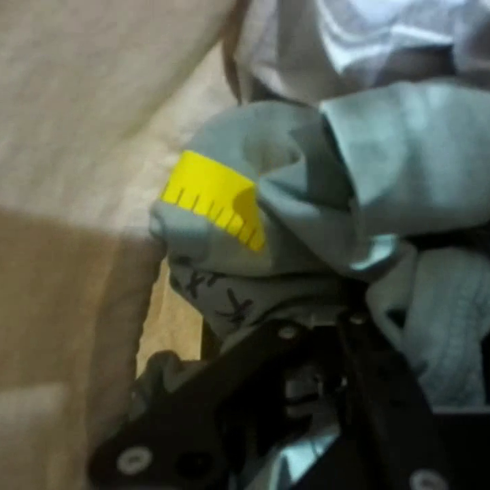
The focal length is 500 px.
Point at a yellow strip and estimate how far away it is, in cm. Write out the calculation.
Location: (213, 197)
Edges: (172, 171), (260, 219)
Size in pixels = sqrt((260 - 172)^2 + (219 - 171)^2) = 100 px
True size: about 3.1 cm
Distance = focal length * true size / size in pixels = 500 * 3.1 / 100 = 15.5 cm
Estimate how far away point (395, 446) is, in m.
0.075
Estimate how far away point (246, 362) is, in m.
0.107
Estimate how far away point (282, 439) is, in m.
0.115
